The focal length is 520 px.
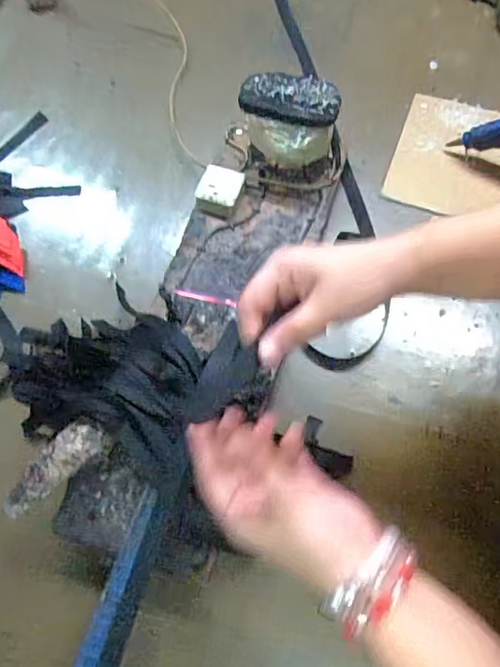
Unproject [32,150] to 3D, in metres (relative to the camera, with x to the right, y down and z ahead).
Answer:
(-0.268, -0.226, 0.674)

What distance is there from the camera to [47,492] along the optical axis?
1.459 feet

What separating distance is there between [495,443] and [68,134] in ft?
2.04

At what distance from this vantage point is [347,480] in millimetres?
496

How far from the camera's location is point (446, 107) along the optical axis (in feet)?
2.15

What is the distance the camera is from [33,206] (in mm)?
642

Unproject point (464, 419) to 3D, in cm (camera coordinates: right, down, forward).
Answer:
(21.9, 8.9, 51.2)

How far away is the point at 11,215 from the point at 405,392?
497 millimetres

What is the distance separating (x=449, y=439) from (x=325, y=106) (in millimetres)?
356

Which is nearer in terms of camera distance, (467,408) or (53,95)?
(467,408)

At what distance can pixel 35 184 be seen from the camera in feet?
2.15

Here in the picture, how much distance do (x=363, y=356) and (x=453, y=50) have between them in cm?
49.5

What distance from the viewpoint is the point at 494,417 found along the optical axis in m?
0.51

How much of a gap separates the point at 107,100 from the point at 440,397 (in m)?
0.56

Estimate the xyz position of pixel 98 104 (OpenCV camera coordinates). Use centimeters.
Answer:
(-19.2, -29.3, 69.5)

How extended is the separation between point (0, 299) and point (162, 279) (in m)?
0.18

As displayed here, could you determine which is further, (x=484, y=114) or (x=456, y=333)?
(x=484, y=114)

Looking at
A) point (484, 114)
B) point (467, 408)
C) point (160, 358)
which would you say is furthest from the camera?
point (484, 114)

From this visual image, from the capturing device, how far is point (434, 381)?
0.53m

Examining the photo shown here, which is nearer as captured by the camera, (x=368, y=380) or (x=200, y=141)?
(x=368, y=380)

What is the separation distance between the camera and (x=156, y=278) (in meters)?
0.60

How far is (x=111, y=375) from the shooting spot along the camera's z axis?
18.94 inches

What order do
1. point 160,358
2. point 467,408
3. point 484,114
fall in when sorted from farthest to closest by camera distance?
point 484,114
point 467,408
point 160,358
